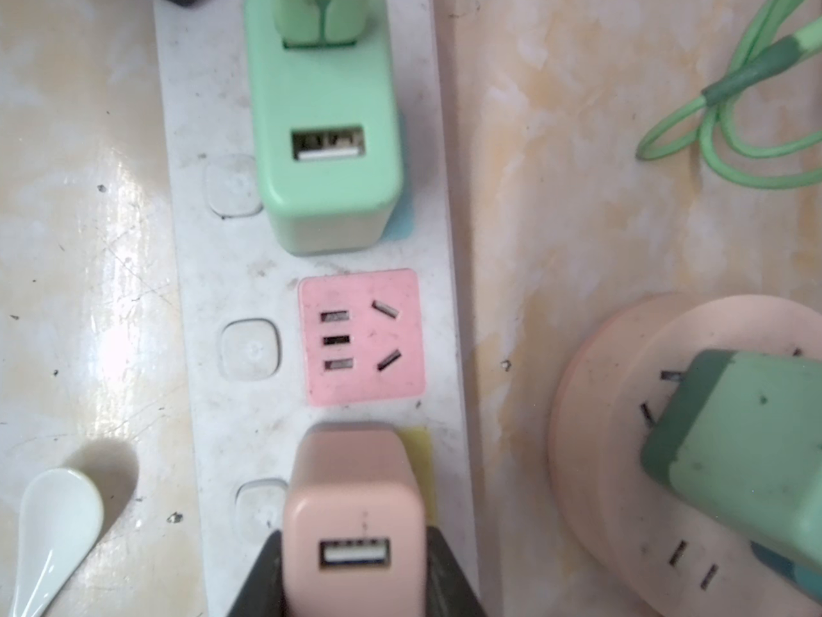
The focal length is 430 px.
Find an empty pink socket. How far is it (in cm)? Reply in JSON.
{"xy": [361, 337], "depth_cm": 12.1}
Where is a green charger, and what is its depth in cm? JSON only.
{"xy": [322, 141], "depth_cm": 7.6}
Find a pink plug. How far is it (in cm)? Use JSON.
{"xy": [351, 494], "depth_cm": 7.6}
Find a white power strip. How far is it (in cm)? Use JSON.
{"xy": [194, 260], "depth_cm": 11.7}
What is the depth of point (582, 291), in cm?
15.8
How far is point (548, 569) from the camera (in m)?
0.157
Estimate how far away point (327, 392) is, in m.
0.120
